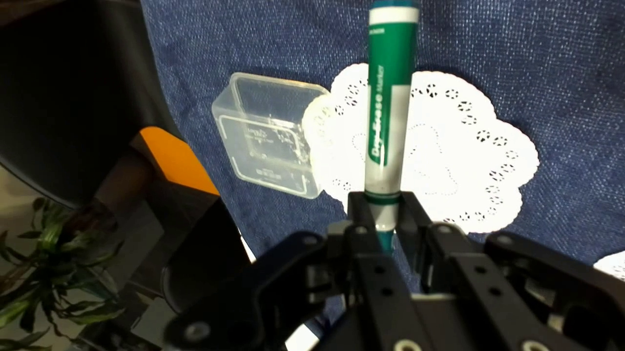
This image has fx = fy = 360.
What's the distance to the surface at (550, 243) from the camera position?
15 in
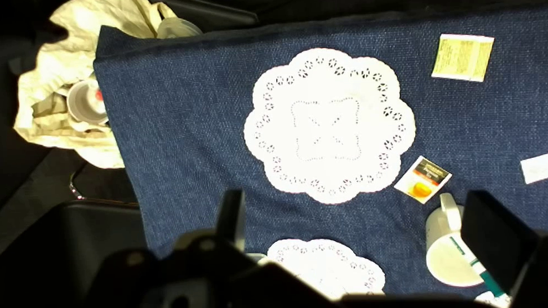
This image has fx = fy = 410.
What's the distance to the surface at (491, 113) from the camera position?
22 in
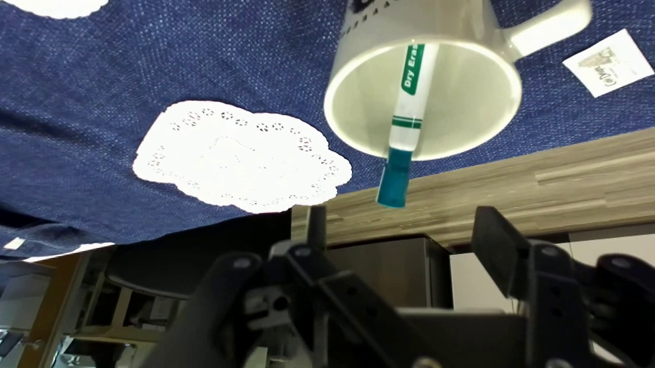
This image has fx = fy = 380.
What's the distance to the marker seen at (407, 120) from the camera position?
8 in
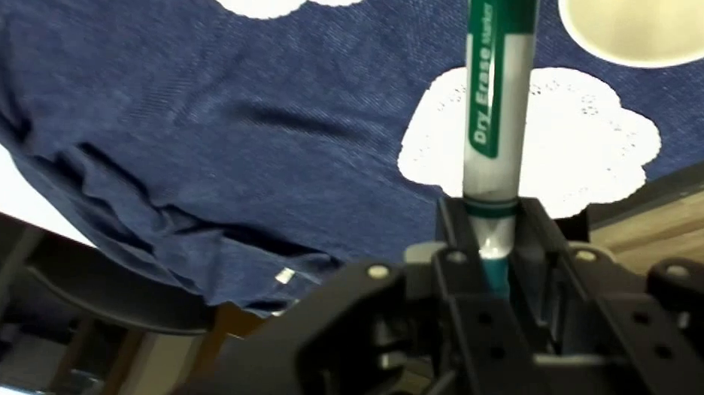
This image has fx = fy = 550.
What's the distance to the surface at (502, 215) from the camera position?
6 in
